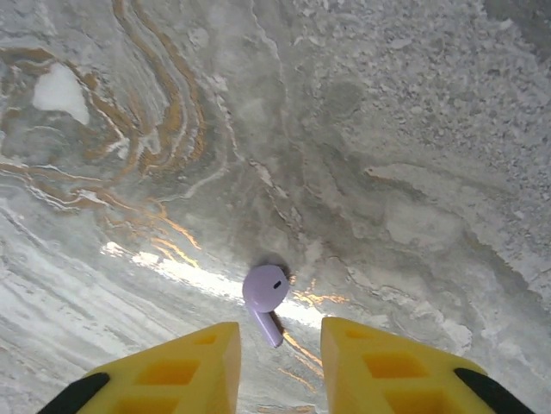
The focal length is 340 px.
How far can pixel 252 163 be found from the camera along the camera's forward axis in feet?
0.379

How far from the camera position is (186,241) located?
12.5 centimetres

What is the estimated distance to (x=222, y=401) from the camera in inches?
2.71

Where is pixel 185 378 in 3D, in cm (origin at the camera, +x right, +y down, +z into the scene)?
(-1.9, 3.6, 7.1)

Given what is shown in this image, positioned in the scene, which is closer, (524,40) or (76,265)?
(524,40)

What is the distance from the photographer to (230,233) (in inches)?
4.82

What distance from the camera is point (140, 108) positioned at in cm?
11.5

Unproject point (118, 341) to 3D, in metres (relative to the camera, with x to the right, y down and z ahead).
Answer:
(-0.066, 0.056, 0.139)

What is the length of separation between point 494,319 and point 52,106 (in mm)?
175

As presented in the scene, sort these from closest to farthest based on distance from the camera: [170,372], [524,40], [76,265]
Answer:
[170,372]
[524,40]
[76,265]

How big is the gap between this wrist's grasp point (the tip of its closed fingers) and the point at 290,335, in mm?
39

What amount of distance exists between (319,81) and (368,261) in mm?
63

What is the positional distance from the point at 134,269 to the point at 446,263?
11.5cm

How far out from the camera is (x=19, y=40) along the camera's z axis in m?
0.115

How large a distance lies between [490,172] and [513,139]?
0.012 metres

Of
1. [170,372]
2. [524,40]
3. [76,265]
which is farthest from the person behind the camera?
[76,265]

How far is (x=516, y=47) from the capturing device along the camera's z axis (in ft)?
0.322

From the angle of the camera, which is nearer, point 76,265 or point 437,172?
point 437,172

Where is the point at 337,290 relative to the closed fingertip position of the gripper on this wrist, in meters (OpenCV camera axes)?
(0.021, -0.005, 0.029)

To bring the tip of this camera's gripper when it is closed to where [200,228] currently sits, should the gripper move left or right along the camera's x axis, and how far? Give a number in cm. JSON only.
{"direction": "left", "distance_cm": 2.9}

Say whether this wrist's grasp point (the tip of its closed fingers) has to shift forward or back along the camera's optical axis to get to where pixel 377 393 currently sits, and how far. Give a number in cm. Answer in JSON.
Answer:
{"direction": "back", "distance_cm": 3.7}

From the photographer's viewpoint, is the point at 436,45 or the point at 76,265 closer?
the point at 436,45

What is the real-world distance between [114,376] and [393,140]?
3.86 inches

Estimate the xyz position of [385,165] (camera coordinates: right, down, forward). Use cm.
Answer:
(3.6, -1.4, 11.1)

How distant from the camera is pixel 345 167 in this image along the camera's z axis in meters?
0.112

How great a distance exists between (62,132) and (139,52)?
0.041 meters

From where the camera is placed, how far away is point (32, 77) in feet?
0.384
